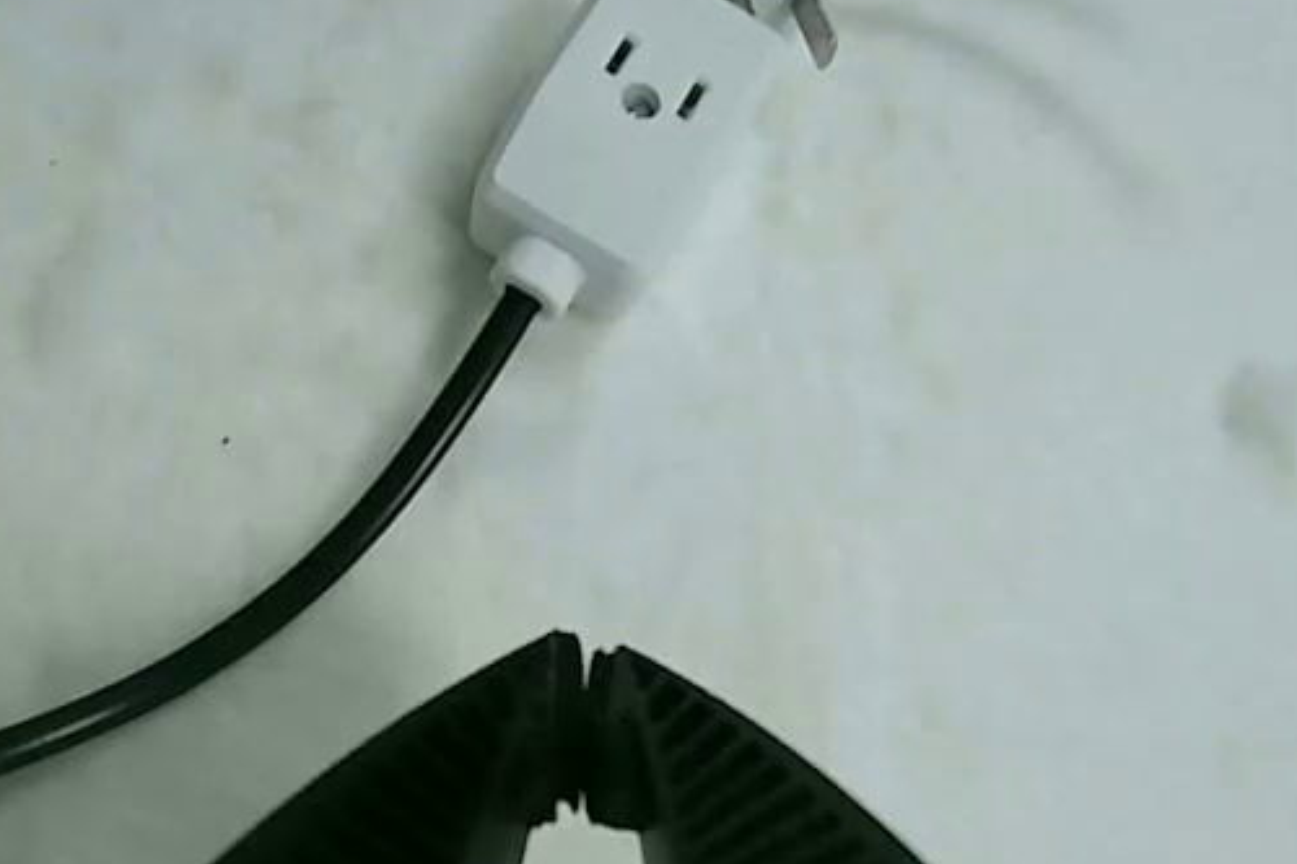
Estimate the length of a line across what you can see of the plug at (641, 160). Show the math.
Real size ≈ 2.7 cm
Endpoints: (532, 91), (703, 199)
Size in the image = √((703 - 532)² + (199 - 91)²) = 202 px
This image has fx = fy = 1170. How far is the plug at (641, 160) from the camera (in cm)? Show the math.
Depth = focal length · real size / size in the image = 1170 · 2.7 / 202 = 15.6 cm
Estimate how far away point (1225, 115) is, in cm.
21.8
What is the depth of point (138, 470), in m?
0.154
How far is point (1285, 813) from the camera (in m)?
0.184
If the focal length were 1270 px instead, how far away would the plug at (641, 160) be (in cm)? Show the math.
Depth = focal length · real size / size in the image = 1270 · 2.7 / 202 = 17.0 cm
